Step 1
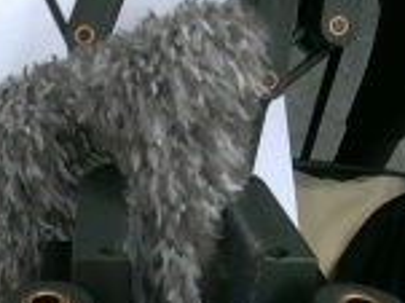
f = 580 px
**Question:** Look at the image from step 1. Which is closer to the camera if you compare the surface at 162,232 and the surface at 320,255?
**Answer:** the surface at 162,232

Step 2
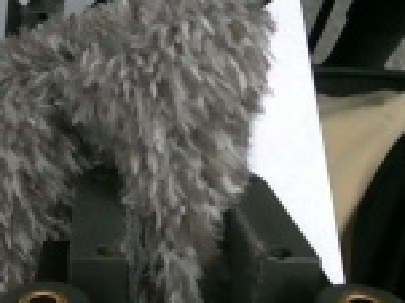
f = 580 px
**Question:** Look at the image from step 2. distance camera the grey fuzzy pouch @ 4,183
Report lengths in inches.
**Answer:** 3.5 inches

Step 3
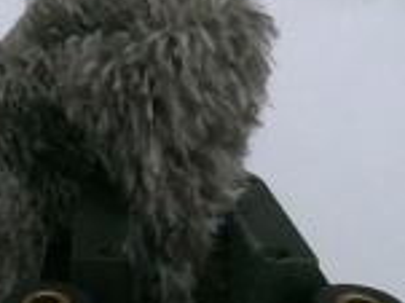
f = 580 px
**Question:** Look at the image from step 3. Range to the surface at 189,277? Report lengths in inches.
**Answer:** 3.5 inches

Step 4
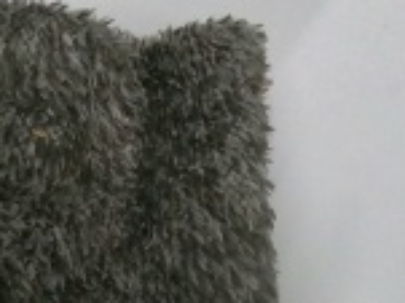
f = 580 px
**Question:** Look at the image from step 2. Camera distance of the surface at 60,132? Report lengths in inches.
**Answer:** 3.5 inches

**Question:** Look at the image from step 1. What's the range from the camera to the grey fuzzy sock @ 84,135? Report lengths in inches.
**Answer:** 3.7 inches

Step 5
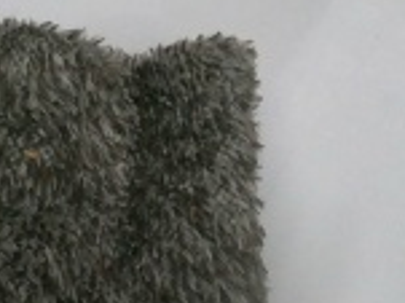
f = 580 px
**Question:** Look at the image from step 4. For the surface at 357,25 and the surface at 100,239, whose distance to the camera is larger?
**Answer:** the surface at 357,25

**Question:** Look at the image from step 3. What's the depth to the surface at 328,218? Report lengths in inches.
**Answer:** 11.1 inches

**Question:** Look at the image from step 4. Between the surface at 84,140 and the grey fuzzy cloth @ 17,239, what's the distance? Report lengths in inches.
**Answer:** 1.3 inches

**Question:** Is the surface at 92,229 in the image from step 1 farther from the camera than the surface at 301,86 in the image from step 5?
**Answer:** no

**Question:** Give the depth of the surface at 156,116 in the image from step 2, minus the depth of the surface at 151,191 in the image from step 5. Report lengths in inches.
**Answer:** -2.2 inches

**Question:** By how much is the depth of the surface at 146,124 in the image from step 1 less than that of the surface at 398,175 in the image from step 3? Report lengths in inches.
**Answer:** 8.2 inches

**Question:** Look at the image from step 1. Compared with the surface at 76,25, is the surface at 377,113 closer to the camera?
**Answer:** no

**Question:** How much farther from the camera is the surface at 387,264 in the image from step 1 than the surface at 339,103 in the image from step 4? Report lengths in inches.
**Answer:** 7.4 inches

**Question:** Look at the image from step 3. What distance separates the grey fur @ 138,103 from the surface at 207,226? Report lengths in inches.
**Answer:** 0.9 inches

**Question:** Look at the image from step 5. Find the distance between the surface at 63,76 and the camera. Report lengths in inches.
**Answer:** 5.7 inches

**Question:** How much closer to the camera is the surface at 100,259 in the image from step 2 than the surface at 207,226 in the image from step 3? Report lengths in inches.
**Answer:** 0.8 inches

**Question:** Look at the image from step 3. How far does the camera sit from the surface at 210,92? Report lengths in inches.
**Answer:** 3.5 inches

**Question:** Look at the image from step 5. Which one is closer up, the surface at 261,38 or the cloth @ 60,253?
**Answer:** the cloth @ 60,253

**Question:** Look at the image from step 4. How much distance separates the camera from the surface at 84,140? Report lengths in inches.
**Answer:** 5.6 inches

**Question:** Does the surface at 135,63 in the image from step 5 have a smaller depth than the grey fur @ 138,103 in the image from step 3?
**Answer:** no

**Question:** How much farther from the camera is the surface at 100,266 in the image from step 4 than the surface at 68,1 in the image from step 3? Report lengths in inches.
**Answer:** 0.9 inches

